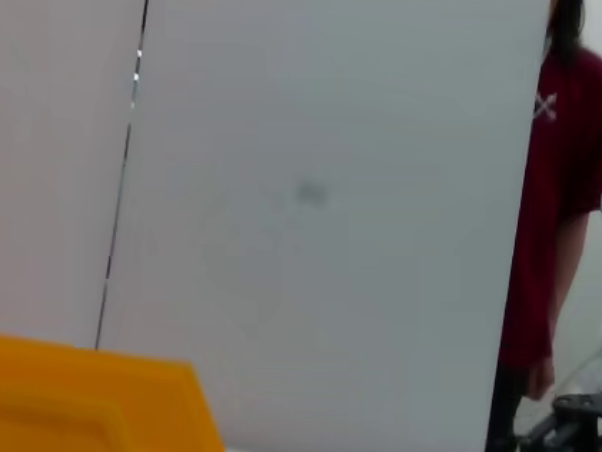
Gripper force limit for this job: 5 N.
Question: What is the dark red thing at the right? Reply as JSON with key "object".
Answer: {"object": "short-sleeved shirt"}

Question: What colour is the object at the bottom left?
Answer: Yellow-orange

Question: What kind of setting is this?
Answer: Indoors, by pale panels

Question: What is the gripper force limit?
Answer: The gripper force limit is 5 N.

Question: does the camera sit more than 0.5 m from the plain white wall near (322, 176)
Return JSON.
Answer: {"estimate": true}

